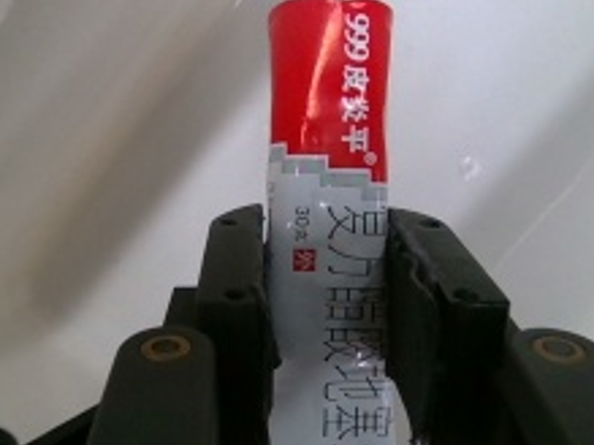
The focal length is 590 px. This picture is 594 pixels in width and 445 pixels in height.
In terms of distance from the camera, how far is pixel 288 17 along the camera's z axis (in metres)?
0.098

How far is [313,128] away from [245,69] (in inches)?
2.57

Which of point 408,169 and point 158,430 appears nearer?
point 158,430

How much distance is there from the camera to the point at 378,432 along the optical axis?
3.85 inches

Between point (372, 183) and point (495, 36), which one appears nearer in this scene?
point (372, 183)

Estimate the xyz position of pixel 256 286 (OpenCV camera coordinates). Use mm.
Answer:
(-6, 9, 82)

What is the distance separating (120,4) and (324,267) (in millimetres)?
96

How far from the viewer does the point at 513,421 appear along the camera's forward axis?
0.243 feet

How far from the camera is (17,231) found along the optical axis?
15.8cm

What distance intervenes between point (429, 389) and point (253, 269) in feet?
0.099

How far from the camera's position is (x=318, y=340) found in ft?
0.324

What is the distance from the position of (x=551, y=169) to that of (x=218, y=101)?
0.092m

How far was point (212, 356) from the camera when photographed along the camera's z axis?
73mm

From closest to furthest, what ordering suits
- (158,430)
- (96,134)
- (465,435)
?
(158,430) → (465,435) → (96,134)

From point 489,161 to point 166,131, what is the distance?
87 millimetres

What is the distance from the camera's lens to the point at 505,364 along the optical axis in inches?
2.99

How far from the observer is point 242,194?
16.0 centimetres

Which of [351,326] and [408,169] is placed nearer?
[351,326]

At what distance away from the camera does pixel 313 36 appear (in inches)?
3.79

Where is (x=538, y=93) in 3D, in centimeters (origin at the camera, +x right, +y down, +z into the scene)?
(6.4, -3.4, 16.1)

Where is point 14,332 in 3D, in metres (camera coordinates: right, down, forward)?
(-0.081, 0.031, 0.162)

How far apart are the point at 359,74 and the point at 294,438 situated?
6.1 cm

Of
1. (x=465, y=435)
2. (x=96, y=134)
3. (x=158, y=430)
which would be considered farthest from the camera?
(x=96, y=134)
